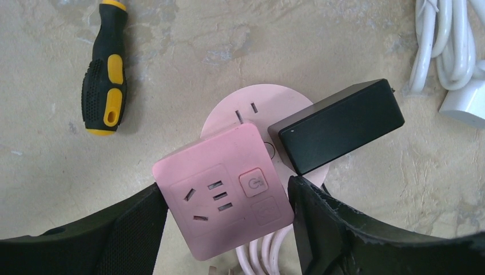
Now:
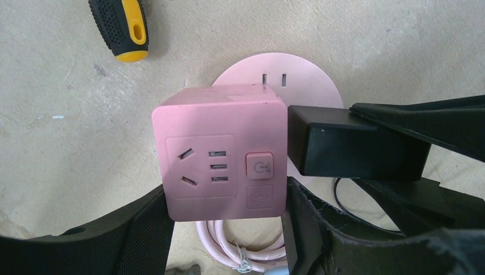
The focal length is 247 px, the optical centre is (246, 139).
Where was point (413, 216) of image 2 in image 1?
moved
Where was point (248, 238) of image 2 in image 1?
out of view
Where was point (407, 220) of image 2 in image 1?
moved
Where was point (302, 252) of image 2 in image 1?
on the gripper
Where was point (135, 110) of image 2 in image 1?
[88, 170]
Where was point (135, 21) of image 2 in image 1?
[112, 109]
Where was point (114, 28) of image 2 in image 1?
[93, 109]
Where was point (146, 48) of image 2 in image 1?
[115, 129]
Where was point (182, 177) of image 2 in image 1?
moved
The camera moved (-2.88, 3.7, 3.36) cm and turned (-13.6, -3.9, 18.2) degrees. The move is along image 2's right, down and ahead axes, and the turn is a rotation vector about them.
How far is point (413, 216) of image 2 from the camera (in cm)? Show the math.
Same point in image 1: it moved, so can't triangulate
Depth by eye ≈ 11.1 cm
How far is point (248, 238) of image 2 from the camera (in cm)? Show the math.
Same point in image 1: out of view, so can't triangulate
Depth by eye ≈ 23.3 cm
